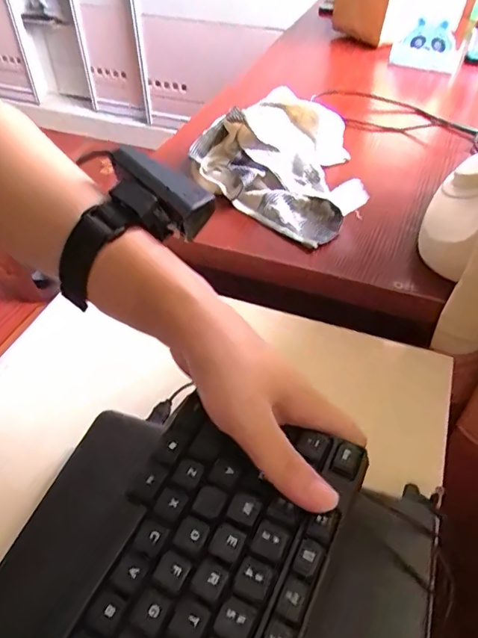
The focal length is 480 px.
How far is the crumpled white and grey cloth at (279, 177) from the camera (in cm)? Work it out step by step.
Endpoints: (221, 116), (357, 209)
Actual size ≈ 19.4 cm
Size in pixels = sqrt((357 - 221)^2 + (209 - 116)^2) = 165 px
Depth = focal length * actual size / size in pixels = 480 * 19.4 / 165 = 56.4 cm
